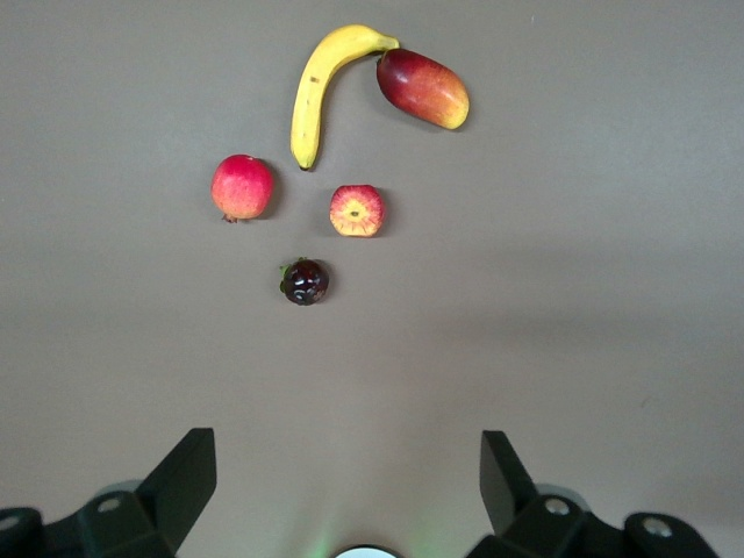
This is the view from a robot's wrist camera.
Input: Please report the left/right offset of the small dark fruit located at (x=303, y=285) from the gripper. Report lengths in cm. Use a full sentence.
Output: To line the gripper up with the small dark fruit located at (x=303, y=285), it needs to move 8.2 centimetres left.
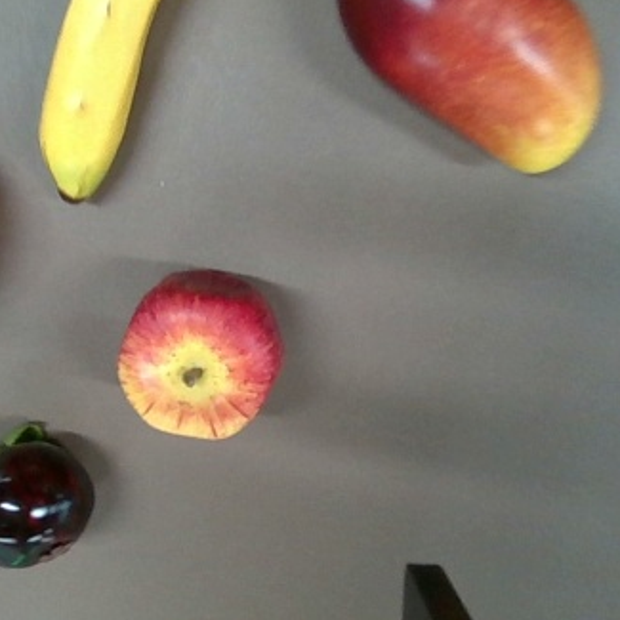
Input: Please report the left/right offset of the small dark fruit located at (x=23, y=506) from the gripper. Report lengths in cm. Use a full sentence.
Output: To line the gripper up with the small dark fruit located at (x=23, y=506), it needs to move 8.3 centimetres left.
